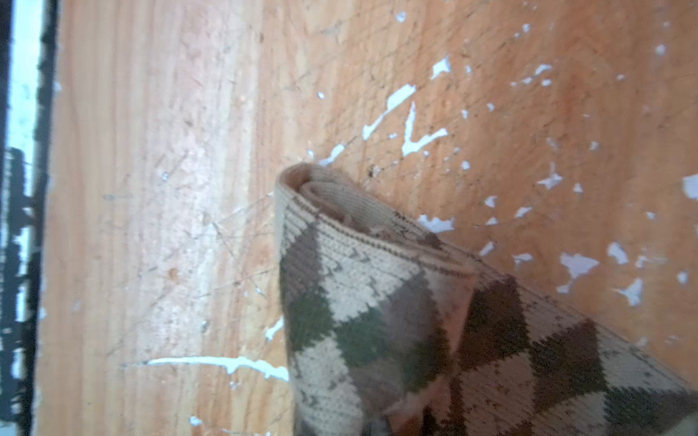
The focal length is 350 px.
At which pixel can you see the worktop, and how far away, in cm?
(178,138), 11.7 cm

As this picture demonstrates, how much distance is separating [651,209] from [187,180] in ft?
0.54

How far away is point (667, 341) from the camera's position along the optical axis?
0.13 m

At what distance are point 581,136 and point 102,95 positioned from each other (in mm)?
163

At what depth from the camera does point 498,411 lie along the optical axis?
0.12 m

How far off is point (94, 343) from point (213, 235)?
0.06 metres

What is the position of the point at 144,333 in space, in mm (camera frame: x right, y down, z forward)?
(-72, 38, 122)

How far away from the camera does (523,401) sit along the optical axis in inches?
4.82

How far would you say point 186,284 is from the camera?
121 millimetres

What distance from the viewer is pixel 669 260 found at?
130mm

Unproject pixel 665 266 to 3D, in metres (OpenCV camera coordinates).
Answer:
(0.116, 0.017, 0.130)

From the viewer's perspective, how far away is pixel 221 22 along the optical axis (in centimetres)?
11.5

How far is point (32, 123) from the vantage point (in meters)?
0.12

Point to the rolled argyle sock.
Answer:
(395,330)

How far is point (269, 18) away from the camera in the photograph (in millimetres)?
116

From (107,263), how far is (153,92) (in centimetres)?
5.7
